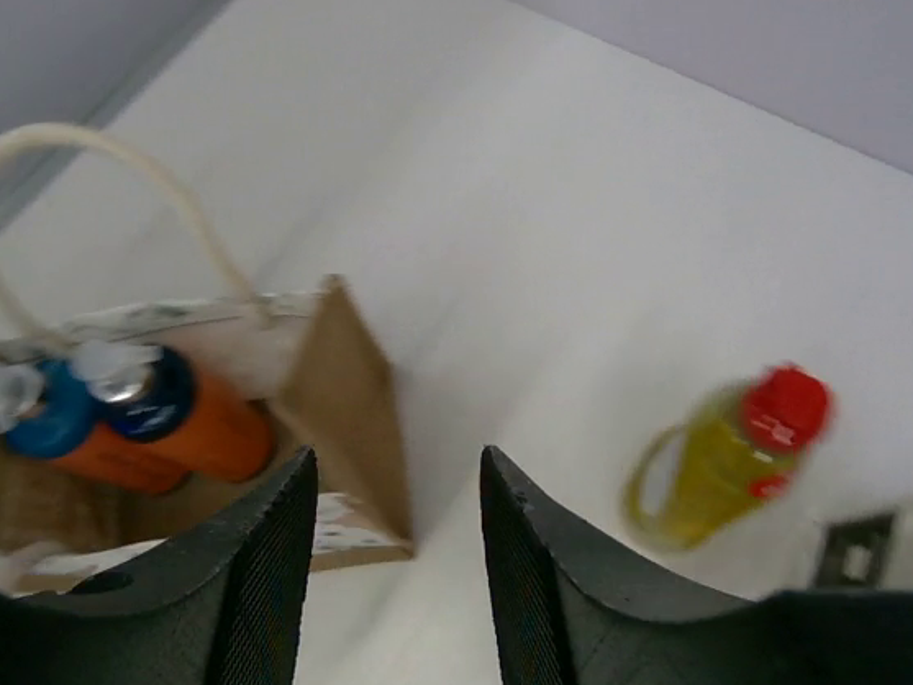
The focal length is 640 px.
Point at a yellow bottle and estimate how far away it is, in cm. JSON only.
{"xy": [717, 467], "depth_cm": 27.1}
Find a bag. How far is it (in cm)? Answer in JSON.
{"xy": [46, 503], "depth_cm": 37.0}
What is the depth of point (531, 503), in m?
0.108
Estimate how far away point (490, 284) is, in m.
0.489
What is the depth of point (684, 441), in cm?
29.7
